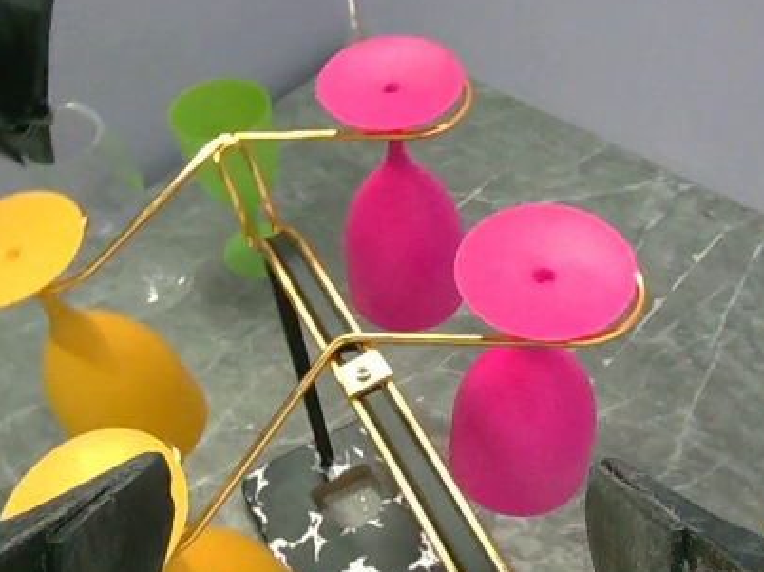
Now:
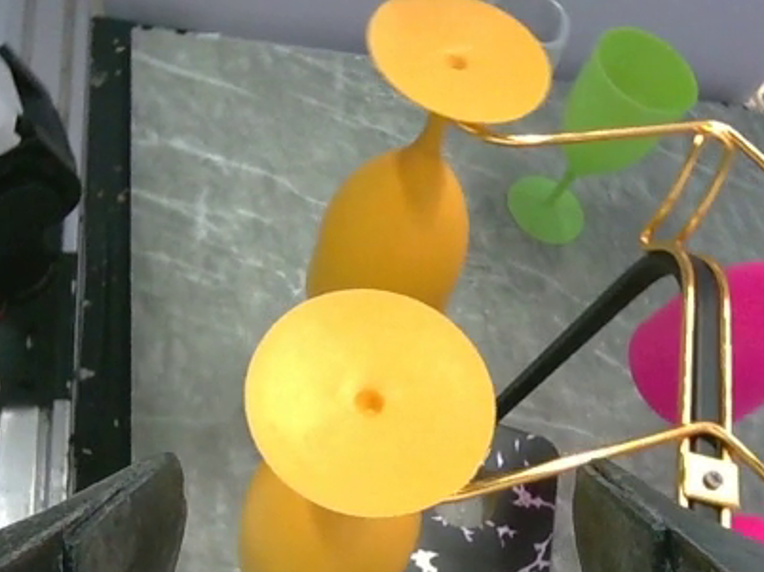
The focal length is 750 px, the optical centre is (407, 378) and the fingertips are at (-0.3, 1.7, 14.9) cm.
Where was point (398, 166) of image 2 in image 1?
[57, 345]
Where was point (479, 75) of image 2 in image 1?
[30, 250]
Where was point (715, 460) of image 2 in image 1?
[359, 358]
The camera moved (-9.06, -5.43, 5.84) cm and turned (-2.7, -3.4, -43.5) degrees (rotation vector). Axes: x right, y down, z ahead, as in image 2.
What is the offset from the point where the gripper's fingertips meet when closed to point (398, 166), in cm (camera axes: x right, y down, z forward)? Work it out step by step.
Same point in image 1: (57, 345)
Lens distortion: small
With the camera's turn undone = (57, 345) rotated by (2.7, 3.4, 43.5) degrees = (231, 100)
Disparity in x = 231 − 398 = -167 px
Pixels from centre = 231 − 407 = -176 px
Depth = (focal length × move right − pixels from centre × move ahead) ÷ disparity = (750 × (-9.06) − (-176) × 5.84) ÷ (-167) = (-6795 − (-1027.84)) ÷ (-167) = -5767.16 ÷ (-167) = 34.5 cm
Right of the camera = (x − centre x) × depth ÷ focal length = (398 − 407) × 34.5 ÷ 750 = -0.4 cm
Down from the camera = (y − centre y) × depth ÷ focal length = (166 − 378) × 34.5 ÷ 750 = -9.8 cm
From the fingertips = (right, down, depth) − fingertips = (-0.4, -9.8, 34.5) − (-0.3, 1.7, 14.9) = (-0.1, -11.5, 19.6) cm
Between the fingers? no
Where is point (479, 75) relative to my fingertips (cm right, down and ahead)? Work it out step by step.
Same point in image 1: (30, 250)
Lens distortion: small
With the camera's turn undone = (30, 250) rotated by (2.7, 3.4, 43.5) degrees = (276, 11)
Disparity in x = 276 − 479 = -203 px
Pixels from centre = 276 − 407 = -131 px
Depth = (focal length × move right − pixels from centre × move ahead) ÷ disparity = (750 × (-9.06) − (-131) × 5.84) ÷ (-203) = (-6795 − (-765.04)) ÷ (-203) = -6029.96 ÷ (-203) = 29.7 cm
Right of the camera = (x − centre x) × depth ÷ focal length = (479 − 407) × 29.7 ÷ 750 = 2.9 cm
Down from the camera = (y − centre y) × depth ÷ focal length = (75 − 378) × 29.7 ÷ 750 = -12.0 cm
From the fingertips = (right, down, depth) − fingertips = (2.9, -12.0, 29.7) − (-0.3, 1.7, 14.9) = (3.2, -13.7, 14.8) cm
Between the fingers? no
